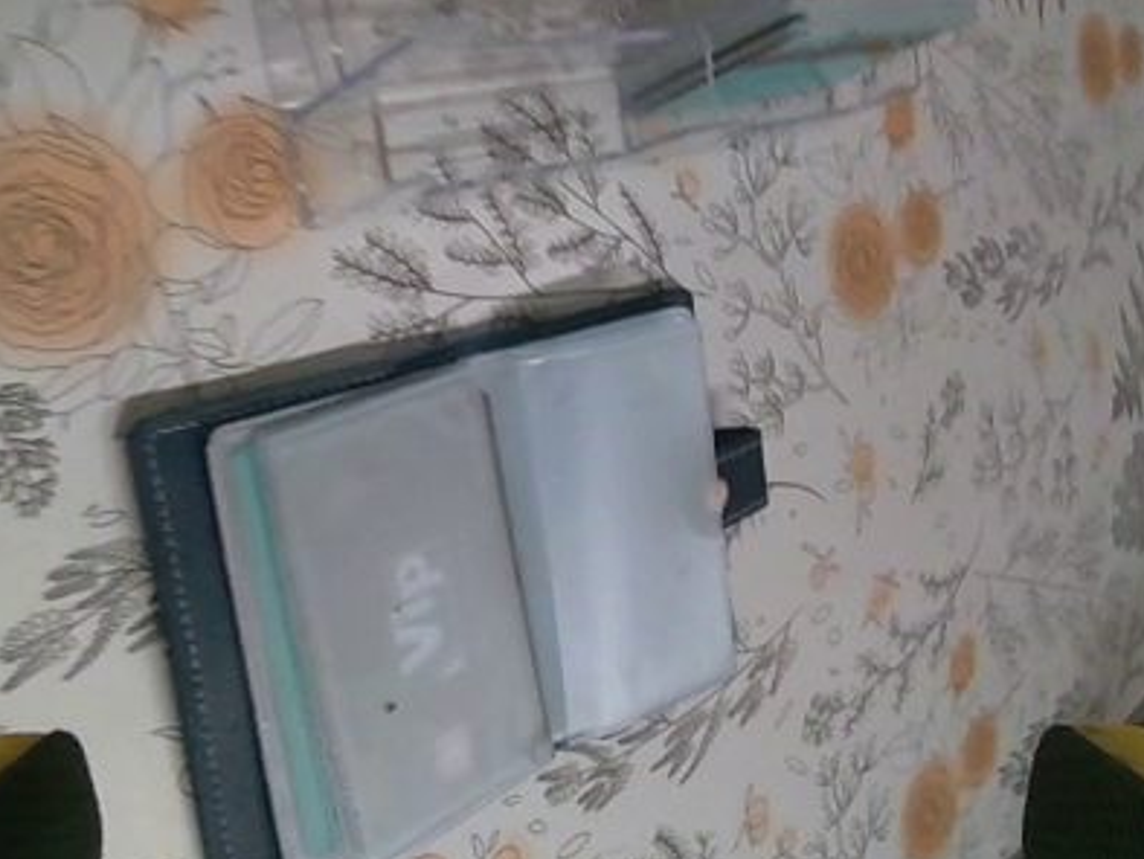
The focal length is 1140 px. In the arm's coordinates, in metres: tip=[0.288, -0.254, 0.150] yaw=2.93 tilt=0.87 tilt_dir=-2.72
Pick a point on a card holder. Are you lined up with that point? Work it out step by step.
Card holder: pixel (175, 628)
Going straight down, the gripper lands at: (10, 590)
Error right in the image ~ 0.027 m
Error up in the image ~ -0.011 m
Image right, in the arm's axes = (cos(yaw), sin(yaw)) = (cos(2.93), sin(2.93)) = (-0.978, 0.210)
Image up, in the arm's axes = (-sin(yaw), cos(yaw)) = (-0.210, -0.978)
Move = error right * image right + error up * image up = 0.027 * (-0.978, 0.210) + (-0.011) * (-0.210, -0.978) = (-0.024, 0.016) m
New position = tip + move = (0.288, -0.254) + (-0.024, 0.016) = (0.264, -0.238) m
Length of the move = sqrt((-0.024)**2 + 0.016**2) = 0.029 m
Lined up (within 0.02 m)? 0.029 >= 0.02, so no
